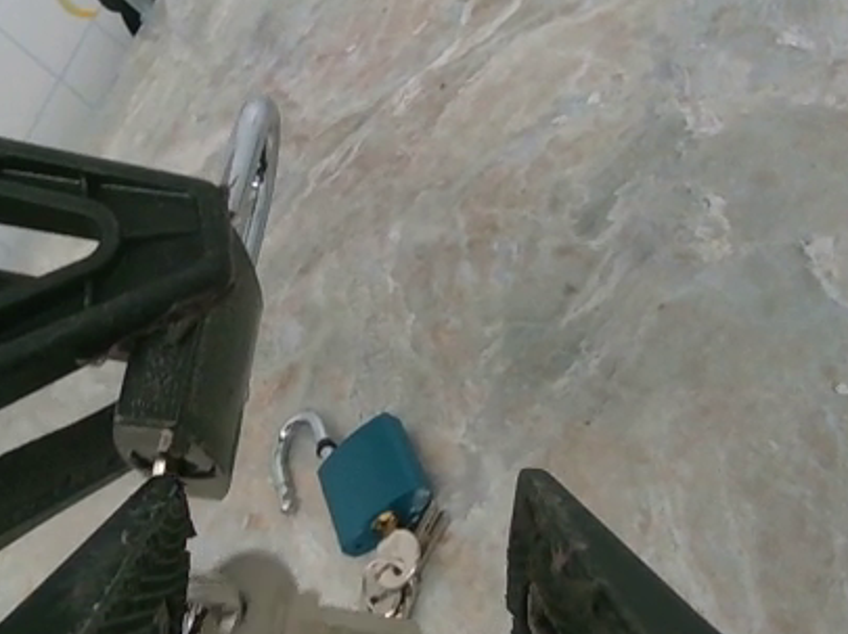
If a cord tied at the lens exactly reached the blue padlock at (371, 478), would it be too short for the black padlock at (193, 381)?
no
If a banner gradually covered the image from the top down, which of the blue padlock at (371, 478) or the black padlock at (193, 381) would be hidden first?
the black padlock
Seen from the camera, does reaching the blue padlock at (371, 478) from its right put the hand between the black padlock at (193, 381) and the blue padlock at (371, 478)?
no
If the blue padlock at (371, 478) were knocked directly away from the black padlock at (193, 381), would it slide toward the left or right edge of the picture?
right
